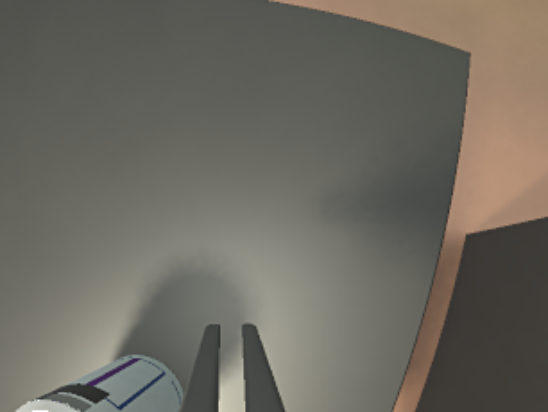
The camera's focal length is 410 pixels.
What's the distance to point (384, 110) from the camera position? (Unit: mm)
286 millimetres
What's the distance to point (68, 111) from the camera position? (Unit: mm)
298 millimetres
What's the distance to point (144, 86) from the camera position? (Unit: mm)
297 millimetres
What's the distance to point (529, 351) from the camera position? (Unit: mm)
580 millimetres
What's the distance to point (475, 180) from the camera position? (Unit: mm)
1060 millimetres
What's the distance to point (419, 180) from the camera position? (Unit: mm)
277 millimetres
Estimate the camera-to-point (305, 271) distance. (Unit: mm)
271 millimetres
